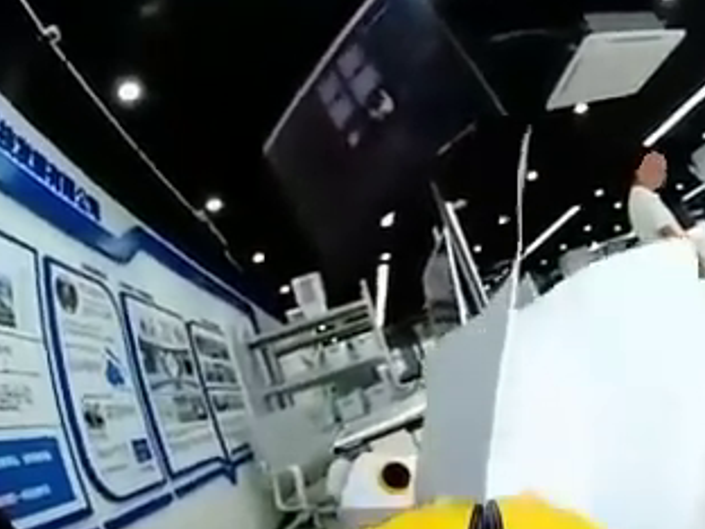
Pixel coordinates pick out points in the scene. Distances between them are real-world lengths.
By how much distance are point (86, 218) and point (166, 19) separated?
3.726ft

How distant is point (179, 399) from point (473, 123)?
2.801 m

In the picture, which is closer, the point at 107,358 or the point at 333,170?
the point at 333,170

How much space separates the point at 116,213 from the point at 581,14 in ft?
10.959

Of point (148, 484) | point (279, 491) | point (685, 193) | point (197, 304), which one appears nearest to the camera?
point (148, 484)

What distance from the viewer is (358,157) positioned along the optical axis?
0.935 metres

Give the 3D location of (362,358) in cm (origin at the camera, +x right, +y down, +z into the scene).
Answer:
(8.9, 96.5, 489.1)

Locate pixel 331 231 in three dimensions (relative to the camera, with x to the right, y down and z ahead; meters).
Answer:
(-0.050, -0.073, 1.075)

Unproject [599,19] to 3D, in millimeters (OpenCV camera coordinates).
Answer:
(1530, -1686, 2559)

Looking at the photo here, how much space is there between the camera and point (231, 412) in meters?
3.838

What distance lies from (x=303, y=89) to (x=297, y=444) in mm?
2428

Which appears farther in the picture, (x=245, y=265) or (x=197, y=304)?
(x=245, y=265)

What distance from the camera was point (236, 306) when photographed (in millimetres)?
5307

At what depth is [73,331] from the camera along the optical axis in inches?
76.49

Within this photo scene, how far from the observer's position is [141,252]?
122.35 inches

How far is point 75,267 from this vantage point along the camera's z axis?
2.134m

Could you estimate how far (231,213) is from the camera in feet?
14.489

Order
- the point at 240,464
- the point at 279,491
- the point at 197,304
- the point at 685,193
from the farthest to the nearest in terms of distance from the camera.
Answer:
the point at 685,193, the point at 197,304, the point at 240,464, the point at 279,491

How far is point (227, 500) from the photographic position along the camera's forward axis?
2916 mm

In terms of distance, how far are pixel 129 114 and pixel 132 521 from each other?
233.5 cm

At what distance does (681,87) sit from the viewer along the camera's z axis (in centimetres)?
363.0

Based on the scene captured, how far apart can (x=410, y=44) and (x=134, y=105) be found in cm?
259.6
